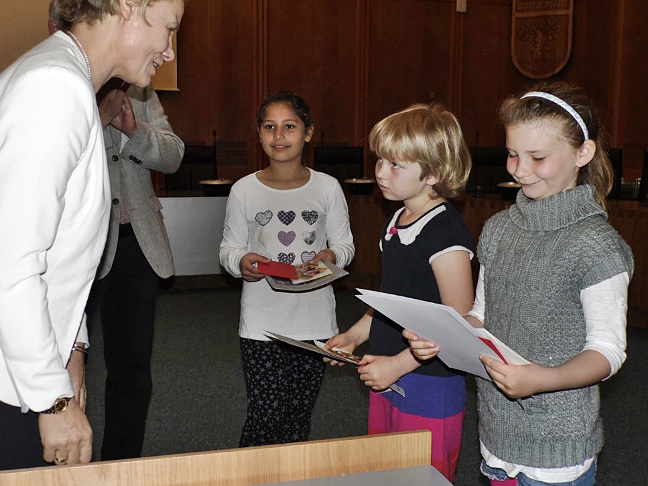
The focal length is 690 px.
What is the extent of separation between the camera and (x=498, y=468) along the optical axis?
1448mm

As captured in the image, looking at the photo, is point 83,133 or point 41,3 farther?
point 41,3

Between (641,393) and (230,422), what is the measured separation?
213 cm

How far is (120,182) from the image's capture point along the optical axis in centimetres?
207

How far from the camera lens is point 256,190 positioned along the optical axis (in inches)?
86.7

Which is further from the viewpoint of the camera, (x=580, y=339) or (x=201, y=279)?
(x=201, y=279)

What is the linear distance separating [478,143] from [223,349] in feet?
18.0

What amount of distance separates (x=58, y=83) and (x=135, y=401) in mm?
1439

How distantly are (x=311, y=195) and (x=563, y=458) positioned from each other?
3.78 ft

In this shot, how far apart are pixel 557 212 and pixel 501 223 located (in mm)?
170

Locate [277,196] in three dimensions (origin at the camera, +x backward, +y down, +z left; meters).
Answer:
(-2.19, -0.15, 0.15)

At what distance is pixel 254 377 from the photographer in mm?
2151

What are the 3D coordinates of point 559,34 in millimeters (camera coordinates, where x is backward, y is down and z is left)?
(-8030, -2401, -2705)

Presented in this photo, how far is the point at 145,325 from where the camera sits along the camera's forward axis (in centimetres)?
216

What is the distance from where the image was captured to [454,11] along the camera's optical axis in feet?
28.1

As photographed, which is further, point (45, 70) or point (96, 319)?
point (96, 319)

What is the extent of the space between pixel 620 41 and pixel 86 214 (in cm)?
769

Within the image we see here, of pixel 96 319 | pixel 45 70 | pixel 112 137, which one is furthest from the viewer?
pixel 96 319

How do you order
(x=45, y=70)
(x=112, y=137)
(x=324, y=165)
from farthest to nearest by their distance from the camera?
(x=324, y=165)
(x=112, y=137)
(x=45, y=70)

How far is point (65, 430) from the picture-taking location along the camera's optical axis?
3.42ft

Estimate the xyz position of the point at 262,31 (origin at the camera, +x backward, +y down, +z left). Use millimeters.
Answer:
(-7906, -2435, 712)

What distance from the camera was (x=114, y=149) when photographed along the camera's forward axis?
81.0 inches

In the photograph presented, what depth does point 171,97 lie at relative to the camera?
7738 millimetres
